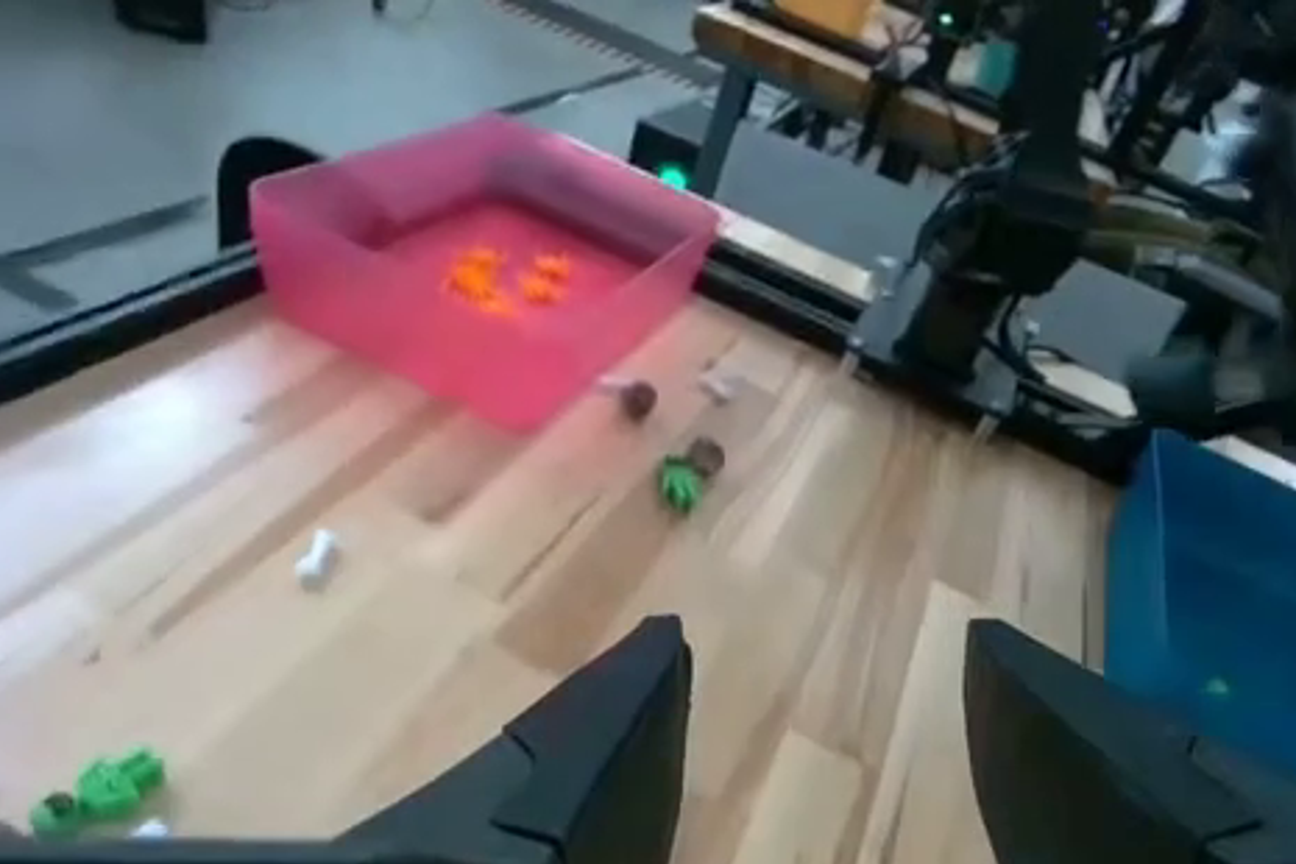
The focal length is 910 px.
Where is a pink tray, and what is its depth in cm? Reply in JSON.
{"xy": [366, 221], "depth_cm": 55.7}
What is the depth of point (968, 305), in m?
0.628
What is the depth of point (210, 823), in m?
0.282
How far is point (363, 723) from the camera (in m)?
0.326
